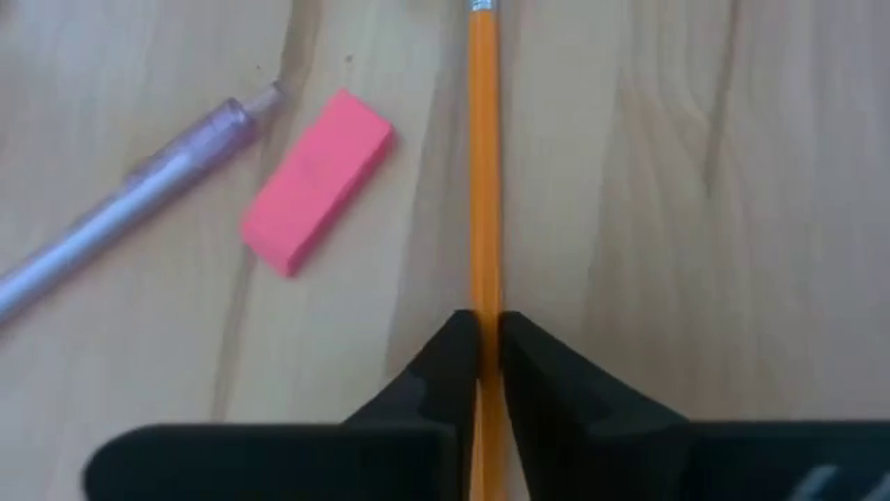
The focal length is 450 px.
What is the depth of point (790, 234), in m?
0.10
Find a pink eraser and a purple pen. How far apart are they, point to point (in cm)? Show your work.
Pink eraser: at (316, 183), depth ~ 11.6 cm
Purple pen: at (127, 209), depth ~ 12.5 cm
Offset across the image ~ 5.6 cm
Depth offset = 12.5 - 11.6 = 0.9 cm
Straight-line distance = sqrt(offset across the image**2 + depth offset**2) = sqrt(5.6**2 + 0.9**2) = 5.7 cm
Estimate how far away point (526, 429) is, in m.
0.08
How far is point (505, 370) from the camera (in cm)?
9.6
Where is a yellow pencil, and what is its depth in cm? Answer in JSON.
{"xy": [483, 167], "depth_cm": 10.9}
